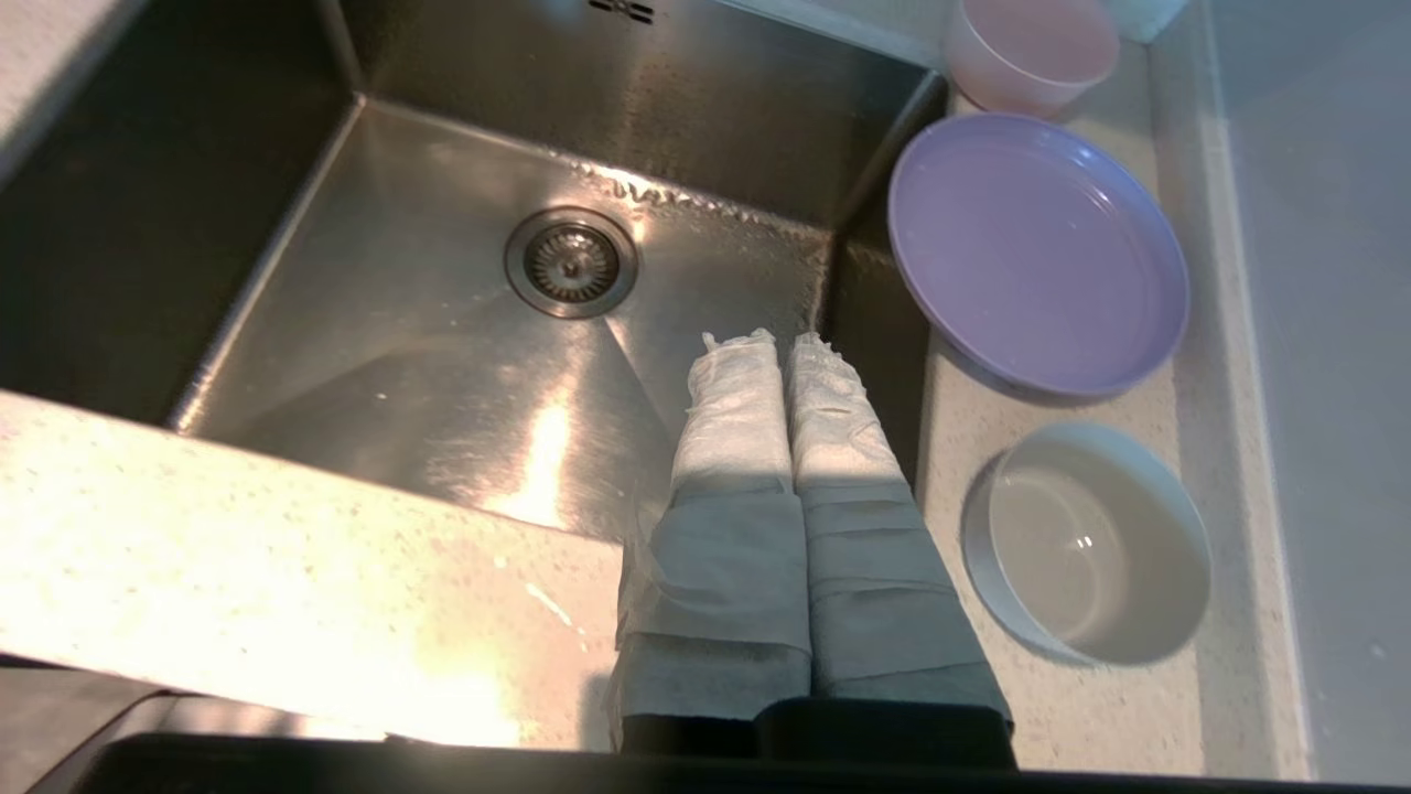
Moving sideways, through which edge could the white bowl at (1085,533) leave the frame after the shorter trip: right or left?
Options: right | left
right

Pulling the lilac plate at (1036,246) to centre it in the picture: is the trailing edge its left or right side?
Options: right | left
right

